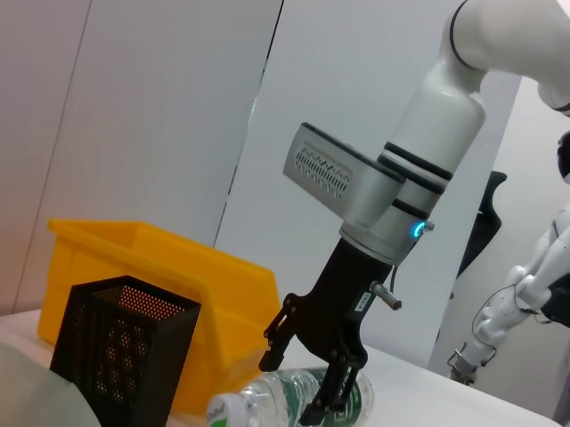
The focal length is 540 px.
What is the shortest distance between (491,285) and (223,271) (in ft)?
7.036

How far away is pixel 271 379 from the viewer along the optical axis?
1.536ft

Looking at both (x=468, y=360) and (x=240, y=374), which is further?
(x=468, y=360)

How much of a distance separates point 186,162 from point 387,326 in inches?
15.88

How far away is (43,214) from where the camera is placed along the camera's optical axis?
0.585 meters

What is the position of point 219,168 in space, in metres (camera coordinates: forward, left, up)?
(0.894, 0.098, 0.078)

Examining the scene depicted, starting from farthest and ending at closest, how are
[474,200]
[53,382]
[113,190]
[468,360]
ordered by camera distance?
[468,360] > [474,200] > [113,190] > [53,382]

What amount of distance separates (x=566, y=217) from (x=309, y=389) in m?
1.756

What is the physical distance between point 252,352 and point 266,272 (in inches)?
4.02

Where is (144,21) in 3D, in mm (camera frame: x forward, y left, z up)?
(636, 156, 226)

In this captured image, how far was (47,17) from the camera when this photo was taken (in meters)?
0.517

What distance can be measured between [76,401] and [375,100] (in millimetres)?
670

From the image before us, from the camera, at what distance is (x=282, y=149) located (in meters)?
0.917

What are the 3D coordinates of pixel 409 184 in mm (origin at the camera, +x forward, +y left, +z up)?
(373, -89, 21)

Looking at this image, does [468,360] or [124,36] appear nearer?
[124,36]

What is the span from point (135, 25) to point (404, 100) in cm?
42.9

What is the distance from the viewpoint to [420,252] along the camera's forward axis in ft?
2.768

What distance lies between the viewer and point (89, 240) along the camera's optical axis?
0.494 m

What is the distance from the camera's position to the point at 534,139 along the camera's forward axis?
7.843ft

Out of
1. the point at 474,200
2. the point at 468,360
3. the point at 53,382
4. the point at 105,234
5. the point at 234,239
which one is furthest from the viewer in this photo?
the point at 468,360

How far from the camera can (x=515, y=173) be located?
242.1cm

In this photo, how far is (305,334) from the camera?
41.3 centimetres

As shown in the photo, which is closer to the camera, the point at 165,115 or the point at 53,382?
the point at 53,382
